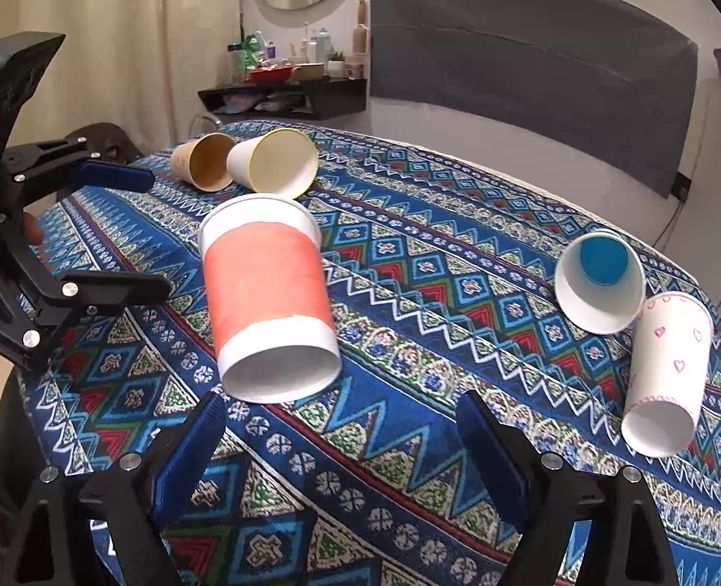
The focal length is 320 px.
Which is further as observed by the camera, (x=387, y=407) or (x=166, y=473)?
(x=387, y=407)

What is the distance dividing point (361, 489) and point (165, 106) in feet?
4.608

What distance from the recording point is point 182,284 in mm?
212

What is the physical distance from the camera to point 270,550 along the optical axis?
95 millimetres

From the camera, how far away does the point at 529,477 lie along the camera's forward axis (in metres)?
0.064

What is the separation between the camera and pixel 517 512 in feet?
0.200

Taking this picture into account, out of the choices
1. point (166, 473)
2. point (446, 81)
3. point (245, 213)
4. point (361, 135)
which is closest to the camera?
point (166, 473)

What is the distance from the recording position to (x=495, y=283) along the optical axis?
0.236 m

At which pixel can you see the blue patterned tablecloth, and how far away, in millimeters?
(443, 285), 228 millimeters

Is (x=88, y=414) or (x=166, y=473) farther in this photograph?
(x=88, y=414)

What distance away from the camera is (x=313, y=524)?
0.107 meters

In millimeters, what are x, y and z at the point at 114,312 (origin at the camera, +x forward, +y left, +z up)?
(106, 103, -7)

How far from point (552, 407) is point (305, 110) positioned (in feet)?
3.686

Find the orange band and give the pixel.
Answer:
(267, 296)

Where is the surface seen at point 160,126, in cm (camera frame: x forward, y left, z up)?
(98.0, 78.1, 68.4)

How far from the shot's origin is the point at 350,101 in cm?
103.9

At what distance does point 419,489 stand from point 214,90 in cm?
143.2

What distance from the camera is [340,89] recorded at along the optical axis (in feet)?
3.192

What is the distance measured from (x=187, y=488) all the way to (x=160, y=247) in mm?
242
